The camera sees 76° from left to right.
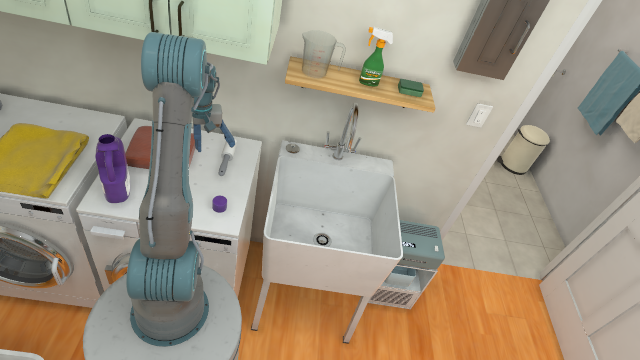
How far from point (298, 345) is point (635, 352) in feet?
5.399

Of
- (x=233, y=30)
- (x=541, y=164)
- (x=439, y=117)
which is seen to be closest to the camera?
(x=233, y=30)

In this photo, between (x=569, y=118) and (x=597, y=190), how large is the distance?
0.707 metres

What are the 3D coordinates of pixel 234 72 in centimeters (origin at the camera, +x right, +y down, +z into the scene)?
(-36.5, -45.9, 175.4)

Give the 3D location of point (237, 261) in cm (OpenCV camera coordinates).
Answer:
(-35.0, 34.6, 174.5)

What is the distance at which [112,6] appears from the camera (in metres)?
1.256

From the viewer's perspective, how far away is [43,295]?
6.644ft

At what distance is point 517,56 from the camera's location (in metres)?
1.634

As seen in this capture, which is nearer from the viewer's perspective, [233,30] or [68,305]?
[233,30]

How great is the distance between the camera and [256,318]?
82.30 inches

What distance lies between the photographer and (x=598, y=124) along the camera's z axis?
2844 mm

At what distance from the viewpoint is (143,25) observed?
1.289 metres

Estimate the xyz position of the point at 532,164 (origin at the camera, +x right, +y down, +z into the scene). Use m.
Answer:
(1.897, -0.138, 3.666)

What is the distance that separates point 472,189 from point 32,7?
2.000m

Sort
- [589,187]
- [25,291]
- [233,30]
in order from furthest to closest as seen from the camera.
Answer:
[589,187] > [25,291] > [233,30]

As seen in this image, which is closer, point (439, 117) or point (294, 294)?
point (439, 117)

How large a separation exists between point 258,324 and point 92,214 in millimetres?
1020

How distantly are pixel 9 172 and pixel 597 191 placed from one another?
11.072ft

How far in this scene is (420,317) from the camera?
2429mm

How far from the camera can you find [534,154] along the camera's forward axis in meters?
3.437

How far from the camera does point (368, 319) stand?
2.356 metres

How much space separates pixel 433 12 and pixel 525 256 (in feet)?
6.908

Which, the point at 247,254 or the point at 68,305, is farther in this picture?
the point at 247,254
